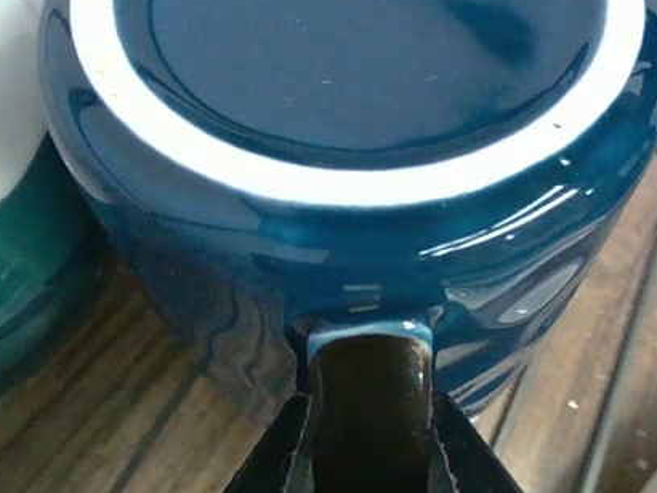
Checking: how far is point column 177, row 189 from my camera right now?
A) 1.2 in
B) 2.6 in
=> B) 2.6 in
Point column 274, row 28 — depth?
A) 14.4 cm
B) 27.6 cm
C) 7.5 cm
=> C) 7.5 cm
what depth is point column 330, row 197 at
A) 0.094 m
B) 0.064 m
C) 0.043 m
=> B) 0.064 m
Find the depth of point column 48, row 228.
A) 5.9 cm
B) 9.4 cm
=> B) 9.4 cm
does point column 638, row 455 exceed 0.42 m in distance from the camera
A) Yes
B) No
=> B) No
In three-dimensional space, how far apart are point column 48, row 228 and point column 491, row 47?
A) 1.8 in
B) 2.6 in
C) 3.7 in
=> B) 2.6 in
